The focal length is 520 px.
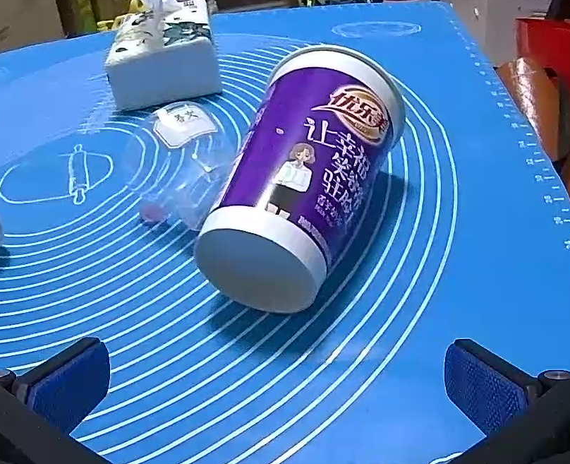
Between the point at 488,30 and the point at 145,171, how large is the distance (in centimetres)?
127.7

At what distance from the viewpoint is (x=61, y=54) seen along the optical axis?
564 mm

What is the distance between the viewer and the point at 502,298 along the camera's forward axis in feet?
0.704

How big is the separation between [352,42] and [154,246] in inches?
11.70

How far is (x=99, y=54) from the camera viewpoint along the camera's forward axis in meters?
0.540

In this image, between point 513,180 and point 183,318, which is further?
point 513,180

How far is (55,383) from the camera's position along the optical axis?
0.099 meters

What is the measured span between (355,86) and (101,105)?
0.870 feet

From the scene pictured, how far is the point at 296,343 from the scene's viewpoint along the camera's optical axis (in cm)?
21.1

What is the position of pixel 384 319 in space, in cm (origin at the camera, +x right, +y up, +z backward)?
(4.1, -3.6, -21.5)

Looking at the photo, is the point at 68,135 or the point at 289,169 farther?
the point at 68,135

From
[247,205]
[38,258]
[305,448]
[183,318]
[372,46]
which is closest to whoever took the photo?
[305,448]

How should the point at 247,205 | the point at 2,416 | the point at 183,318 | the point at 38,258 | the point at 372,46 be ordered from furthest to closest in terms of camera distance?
the point at 372,46, the point at 38,258, the point at 183,318, the point at 247,205, the point at 2,416

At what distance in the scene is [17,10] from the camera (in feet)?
3.370

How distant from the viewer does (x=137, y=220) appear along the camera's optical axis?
0.948 feet

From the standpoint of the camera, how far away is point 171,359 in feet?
0.693

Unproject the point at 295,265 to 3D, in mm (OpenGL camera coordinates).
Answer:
(4, -12, -194)

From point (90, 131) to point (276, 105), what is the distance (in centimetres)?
21.2

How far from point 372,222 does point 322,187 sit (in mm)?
63

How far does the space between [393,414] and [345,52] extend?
0.564 ft

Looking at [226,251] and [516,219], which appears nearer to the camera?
[226,251]

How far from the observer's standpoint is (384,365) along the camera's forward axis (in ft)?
0.647

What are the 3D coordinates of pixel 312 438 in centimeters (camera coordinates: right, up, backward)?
(1.0, -7.3, -17.7)
